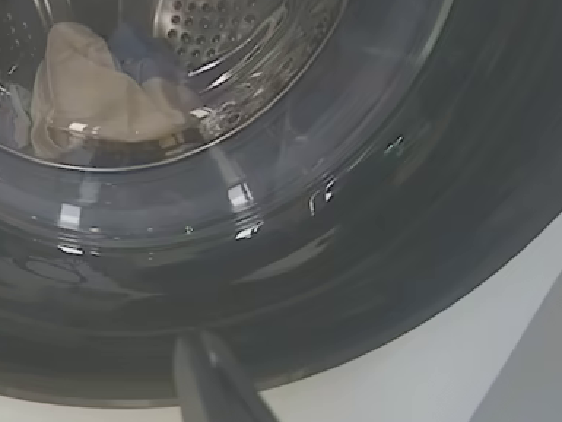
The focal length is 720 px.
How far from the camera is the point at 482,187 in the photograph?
0.38 meters

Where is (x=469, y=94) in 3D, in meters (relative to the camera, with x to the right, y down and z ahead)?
(0.081, -0.052, 0.362)

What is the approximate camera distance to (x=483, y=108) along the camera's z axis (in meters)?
0.36

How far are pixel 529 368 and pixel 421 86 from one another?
2.057 ft

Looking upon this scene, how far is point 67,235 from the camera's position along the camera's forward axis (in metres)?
0.38

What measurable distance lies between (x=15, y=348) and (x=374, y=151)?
21.1 centimetres

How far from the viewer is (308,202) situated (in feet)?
1.29

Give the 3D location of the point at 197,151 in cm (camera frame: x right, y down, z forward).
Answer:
(-4.9, -3.6, 44.4)

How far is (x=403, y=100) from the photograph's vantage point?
14.74 inches

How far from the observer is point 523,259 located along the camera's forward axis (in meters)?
0.48

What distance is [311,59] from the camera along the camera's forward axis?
1.296ft

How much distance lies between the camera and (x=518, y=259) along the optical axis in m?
0.48

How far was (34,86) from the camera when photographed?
453 millimetres

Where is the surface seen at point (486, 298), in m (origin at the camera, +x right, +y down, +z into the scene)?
(0.120, 0.054, 0.489)

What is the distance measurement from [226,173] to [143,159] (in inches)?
2.82

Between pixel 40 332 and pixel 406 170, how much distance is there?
202mm
